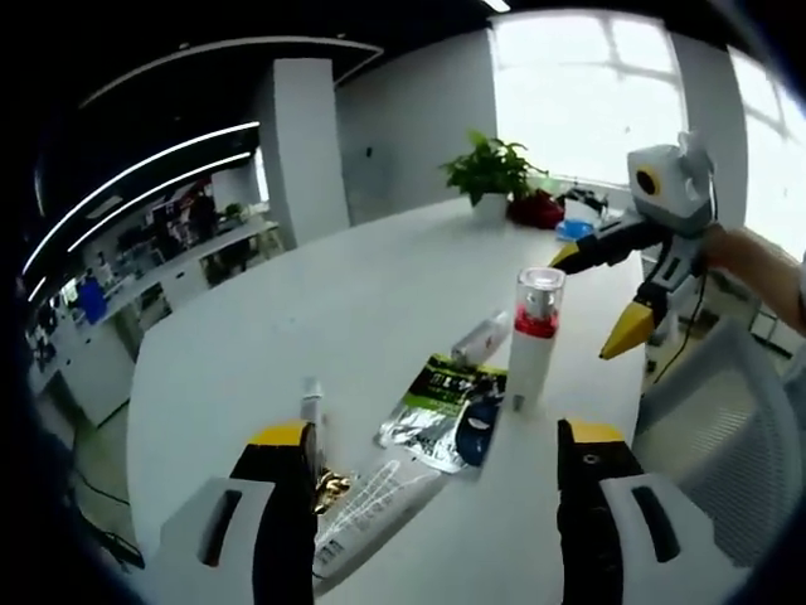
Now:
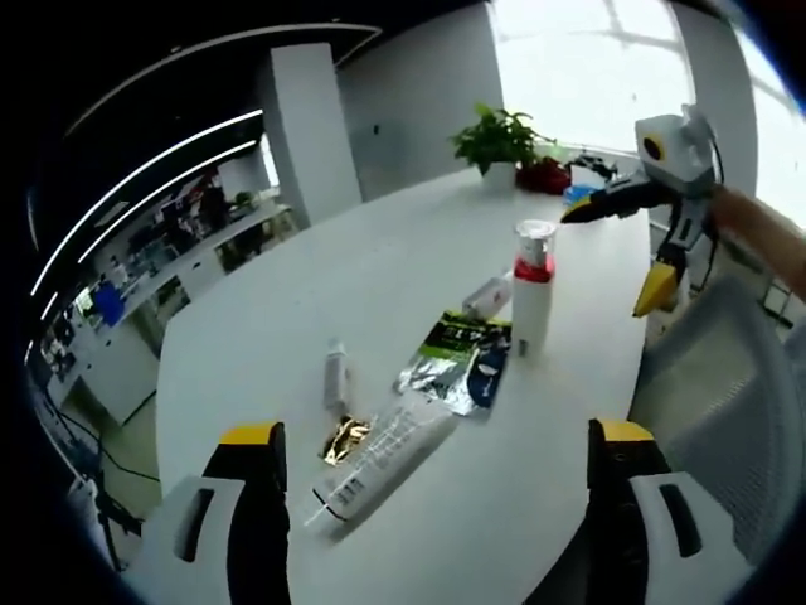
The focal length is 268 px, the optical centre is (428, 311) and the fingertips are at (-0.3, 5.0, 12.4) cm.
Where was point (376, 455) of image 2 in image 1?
[356, 516]
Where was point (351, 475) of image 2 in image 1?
[330, 536]
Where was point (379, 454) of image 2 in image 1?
[359, 515]
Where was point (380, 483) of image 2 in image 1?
[361, 545]
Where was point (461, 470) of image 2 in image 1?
[449, 532]
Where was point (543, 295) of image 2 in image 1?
[544, 351]
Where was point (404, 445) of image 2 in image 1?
[387, 507]
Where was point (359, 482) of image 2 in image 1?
[338, 543]
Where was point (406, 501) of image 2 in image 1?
[389, 562]
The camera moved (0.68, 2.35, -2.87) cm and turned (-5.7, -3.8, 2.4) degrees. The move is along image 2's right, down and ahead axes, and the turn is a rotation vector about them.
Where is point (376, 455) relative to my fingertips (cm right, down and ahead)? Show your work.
Same point in image 1: (356, 516)
Lens distortion: too large to triangulate
Depth by eye ≈ 21.8 cm
Right of the camera ≈ -4.8 cm
Down from the camera ≈ 13.2 cm
Offset = (right, down, depth) - fingertips = (-4.8, 13.2, 21.8) - (-0.3, 5.0, 12.4) = (-4.5, 8.2, 9.4) cm
Would the fingertips close on that exact spot? no
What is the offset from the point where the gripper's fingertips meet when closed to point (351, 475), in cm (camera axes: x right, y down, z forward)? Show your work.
Same point in image 1: (330, 536)
Lens distortion: too large to triangulate
Depth by eye ≈ 20.0 cm
Right of the camera ≈ -6.9 cm
Down from the camera ≈ 14.7 cm
Offset = (right, down, depth) - fingertips = (-6.9, 14.7, 20.0) - (-0.3, 5.0, 12.4) = (-6.6, 9.7, 7.6) cm
Would the fingertips close on that exact spot? no
